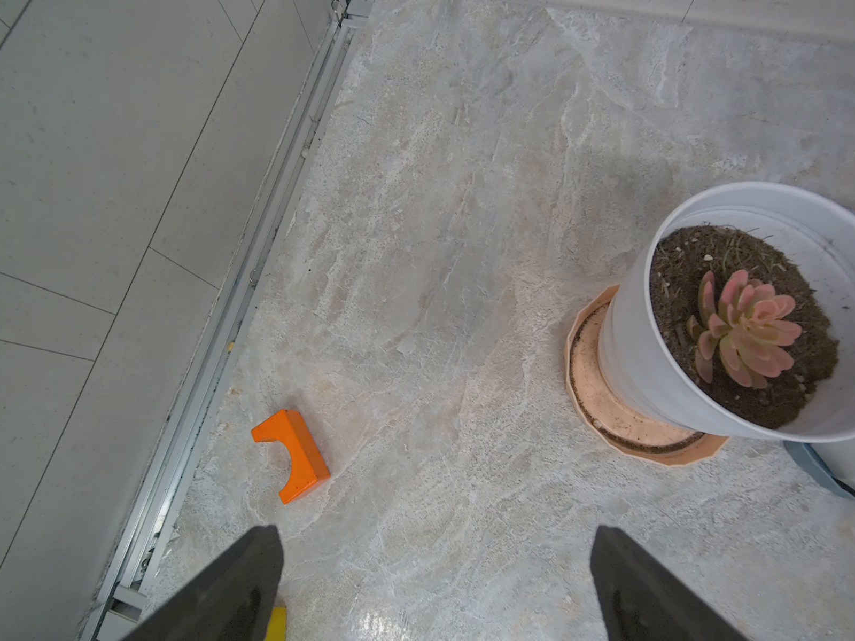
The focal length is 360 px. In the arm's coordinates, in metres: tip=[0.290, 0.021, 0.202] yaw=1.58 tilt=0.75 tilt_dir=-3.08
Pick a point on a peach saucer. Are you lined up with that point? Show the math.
Peach saucer: pixel (593, 398)
Going straight down, the gripper lands at: (450, 476)
Error right in the picture ~ 0.118 m
Error up in the picture ~ 0.055 m
Picture right, in the arm's axes = (cos(yaw), sin(yaw)) = (cos(1.58), sin(1.58)) = (-0.009, 1.000)
Picture up, in the arm's axes = (-sin(yaw), cos(yaw)) = (-1.000, -0.009)
Move = error right * picture right + error up * picture up = 0.118 * (-0.009, 1.000) + 0.055 * (-1.000, -0.009) = (-0.056, 0.118) m
New position = tip + move = (0.290, 0.021) + (-0.056, 0.118) = (0.234, 0.139) m
Length of the move = sqrt((-0.056)**2 + 0.118**2) = 0.131 m
Lined up (within 0.02 m)? 0.131 >= 0.02, so no
